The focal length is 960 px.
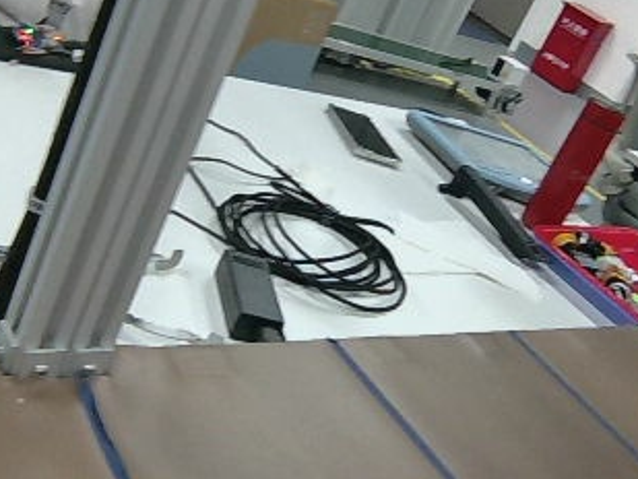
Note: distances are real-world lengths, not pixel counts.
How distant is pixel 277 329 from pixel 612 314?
0.572 metres

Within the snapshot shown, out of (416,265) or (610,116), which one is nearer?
(416,265)

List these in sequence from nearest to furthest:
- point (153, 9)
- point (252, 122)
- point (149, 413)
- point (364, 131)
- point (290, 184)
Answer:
point (153, 9) < point (149, 413) < point (290, 184) < point (252, 122) < point (364, 131)

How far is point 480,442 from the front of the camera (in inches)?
29.28

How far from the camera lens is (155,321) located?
837mm

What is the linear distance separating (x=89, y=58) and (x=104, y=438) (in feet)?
0.724

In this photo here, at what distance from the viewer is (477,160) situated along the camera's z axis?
151.7 cm

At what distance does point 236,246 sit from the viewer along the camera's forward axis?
1.002 metres

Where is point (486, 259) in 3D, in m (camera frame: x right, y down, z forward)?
(0.224, 0.026, 1.274)

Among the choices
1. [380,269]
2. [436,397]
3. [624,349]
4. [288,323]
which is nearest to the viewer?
[436,397]

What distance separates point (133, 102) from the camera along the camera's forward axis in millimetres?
501

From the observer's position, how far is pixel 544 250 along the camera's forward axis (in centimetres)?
131.5

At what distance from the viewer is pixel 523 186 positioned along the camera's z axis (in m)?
1.493

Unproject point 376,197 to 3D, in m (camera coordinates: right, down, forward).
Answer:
(0.079, -0.058, 1.294)

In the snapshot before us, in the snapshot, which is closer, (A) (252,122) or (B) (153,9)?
(B) (153,9)

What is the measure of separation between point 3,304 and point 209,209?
482 millimetres

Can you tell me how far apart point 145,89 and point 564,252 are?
3.131 feet

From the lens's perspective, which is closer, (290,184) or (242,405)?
(242,405)

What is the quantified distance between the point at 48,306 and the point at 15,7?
0.954 meters

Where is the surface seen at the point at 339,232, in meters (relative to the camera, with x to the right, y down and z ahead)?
(0.025, -0.009, 1.135)

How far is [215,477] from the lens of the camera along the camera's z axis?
59.0 centimetres

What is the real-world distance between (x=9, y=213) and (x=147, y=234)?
0.363m

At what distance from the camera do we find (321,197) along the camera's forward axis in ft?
3.989
